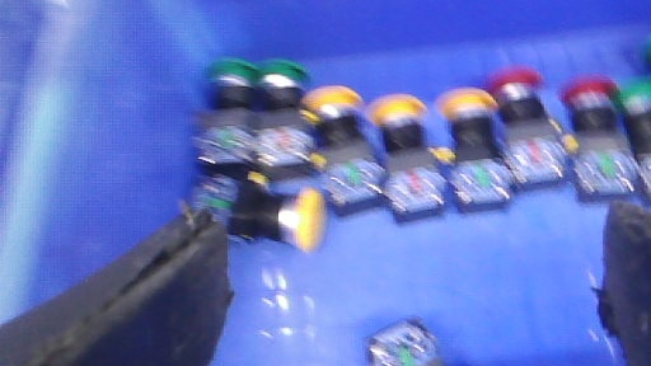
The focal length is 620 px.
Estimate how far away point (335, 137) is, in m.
0.399
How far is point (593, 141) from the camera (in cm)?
39.3
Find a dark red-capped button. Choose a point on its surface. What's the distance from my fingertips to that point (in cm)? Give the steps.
Where the fingertips would meet: at (405, 285), depth ≈ 11.6 cm
Dark red-capped button: at (521, 75), depth ≈ 41.4 cm
Ahead = object depth - fingertip depth = 41.4 - 11.6 = 29.8 cm
Right of the fingertips ≈ 7.6 cm
Down from the fingertips ≈ -5.4 cm
Straight-line distance = sqrt(ahead^2 + right^2 + down^2) = sqrt(29.8^2 + 7.6^2 + (-5.4)^2) = 31.2 cm
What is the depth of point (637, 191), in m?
0.387
